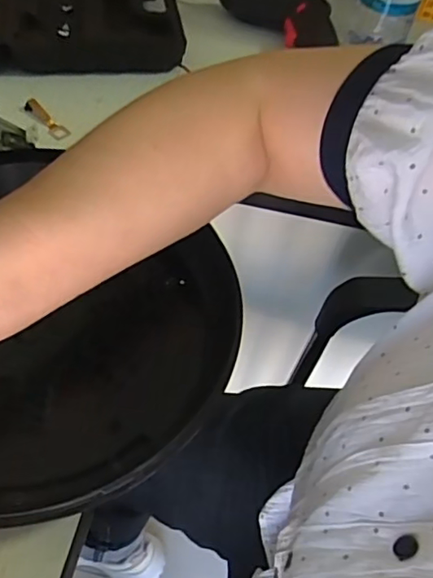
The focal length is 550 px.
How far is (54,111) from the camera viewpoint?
493 mm

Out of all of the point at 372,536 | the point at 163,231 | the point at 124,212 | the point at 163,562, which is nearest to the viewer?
the point at 372,536

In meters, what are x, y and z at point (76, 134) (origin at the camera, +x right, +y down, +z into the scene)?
(-0.122, -0.134, 0.479)

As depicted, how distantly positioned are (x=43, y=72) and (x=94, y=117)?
3.10 inches

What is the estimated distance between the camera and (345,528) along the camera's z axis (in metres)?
0.257

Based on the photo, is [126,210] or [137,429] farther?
[137,429]

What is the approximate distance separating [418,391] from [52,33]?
0.497m

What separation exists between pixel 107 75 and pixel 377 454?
1.424 ft

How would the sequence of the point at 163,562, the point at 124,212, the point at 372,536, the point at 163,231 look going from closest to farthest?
the point at 372,536 → the point at 124,212 → the point at 163,231 → the point at 163,562

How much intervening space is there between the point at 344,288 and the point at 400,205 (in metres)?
0.333

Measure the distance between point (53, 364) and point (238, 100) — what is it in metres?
0.188

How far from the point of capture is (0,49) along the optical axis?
49.9 cm

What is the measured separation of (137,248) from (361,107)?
135mm

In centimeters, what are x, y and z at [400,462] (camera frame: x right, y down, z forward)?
(8.0, 7.6, 24.0)

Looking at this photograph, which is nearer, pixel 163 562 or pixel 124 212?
pixel 124 212

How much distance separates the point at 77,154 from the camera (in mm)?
280

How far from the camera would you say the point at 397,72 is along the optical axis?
273 millimetres

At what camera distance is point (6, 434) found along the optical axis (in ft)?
0.984

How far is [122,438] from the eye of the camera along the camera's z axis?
310mm

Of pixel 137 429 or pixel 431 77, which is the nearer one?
pixel 431 77

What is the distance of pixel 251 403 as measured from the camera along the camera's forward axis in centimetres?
62.4

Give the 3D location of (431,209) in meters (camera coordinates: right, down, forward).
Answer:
(0.105, -0.039, 0.275)

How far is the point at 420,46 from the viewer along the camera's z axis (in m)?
0.266
